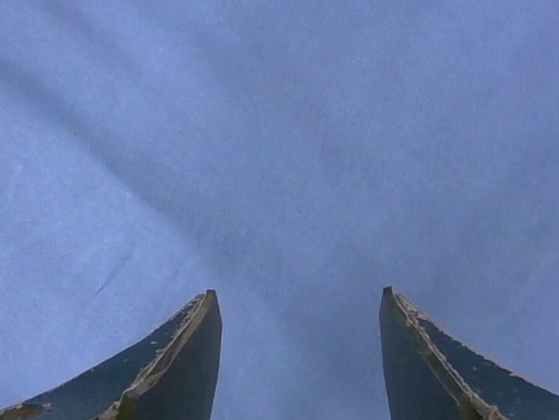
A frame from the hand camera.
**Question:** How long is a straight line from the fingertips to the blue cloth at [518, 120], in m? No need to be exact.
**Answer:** The fingertips are 0.15 m from the blue cloth at [518, 120].

